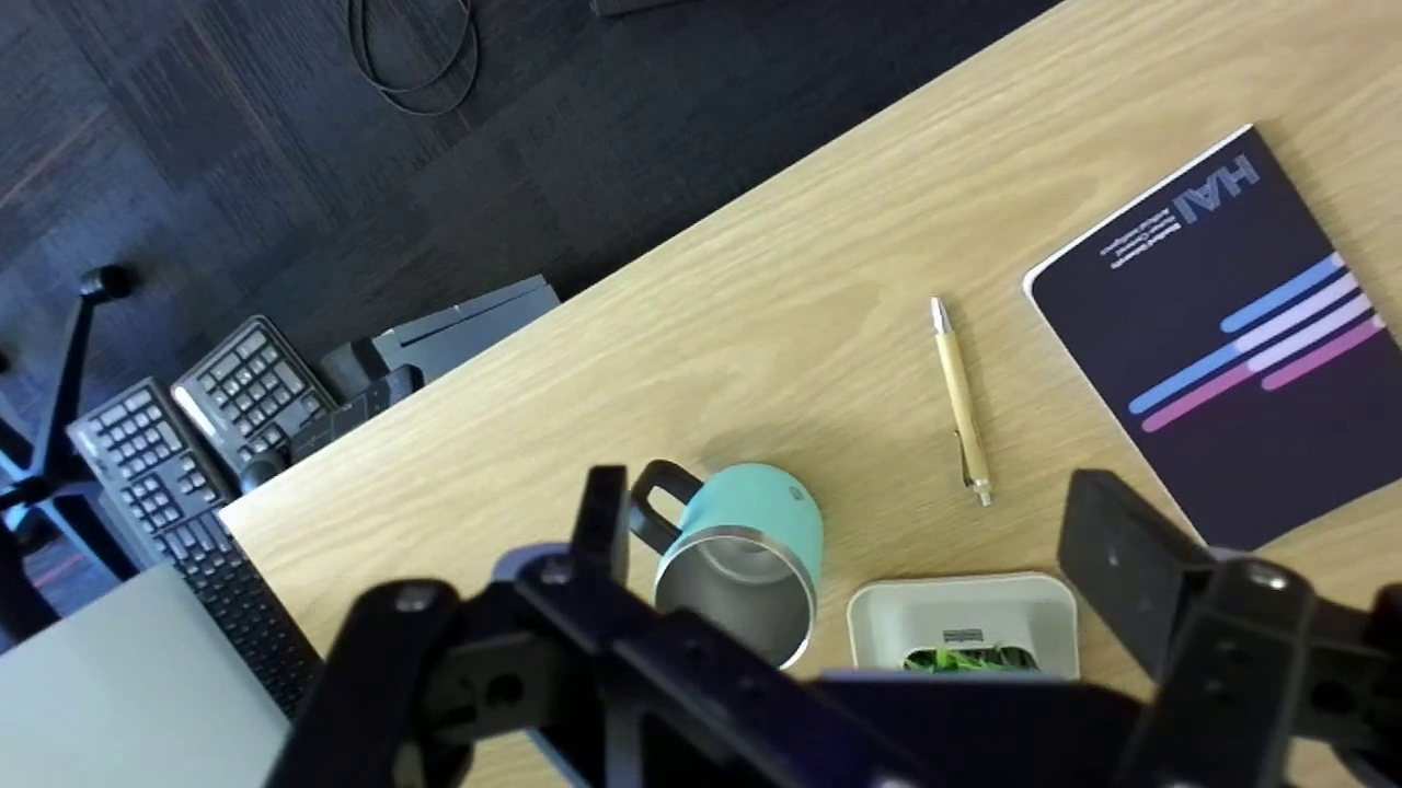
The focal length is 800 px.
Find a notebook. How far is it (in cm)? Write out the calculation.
Pixel: (1205, 304)
Opposite edges: (1135, 201), (1342, 502)
Size in pixels = √((1342 − 1135)² + (502 − 201)²) = 365 px
Physical size ≈ 21.1 cm
Depth = focal length × physical size / size in pixels = 800 × 21.1 / 365 = 46.2 cm
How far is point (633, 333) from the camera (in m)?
0.520
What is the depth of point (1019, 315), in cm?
47.0
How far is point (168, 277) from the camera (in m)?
1.566
